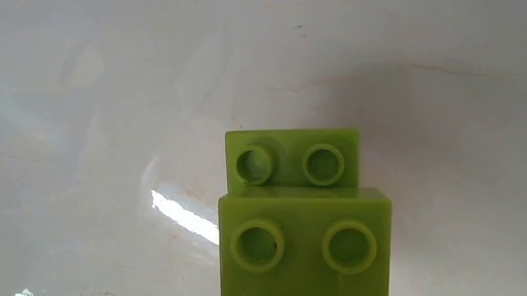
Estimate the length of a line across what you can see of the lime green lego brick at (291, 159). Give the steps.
Physical size ≈ 2.9 cm
Edges: (226, 161), (357, 158)
Apparent size = √((357 − 226)² + (161 − 158)²) = 131 px
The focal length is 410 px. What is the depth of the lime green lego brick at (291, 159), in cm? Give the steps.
Distance from the camera = focal length × physical size / apparent size = 410 × 2.9 / 131 = 9.1 cm
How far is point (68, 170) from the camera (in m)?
0.168
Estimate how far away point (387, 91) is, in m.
0.140
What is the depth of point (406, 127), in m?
0.142
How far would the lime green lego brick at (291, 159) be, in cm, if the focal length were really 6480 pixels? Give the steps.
Distance from the camera = focal length × physical size / apparent size = 6480 × 2.9 / 131 = 143.5 cm
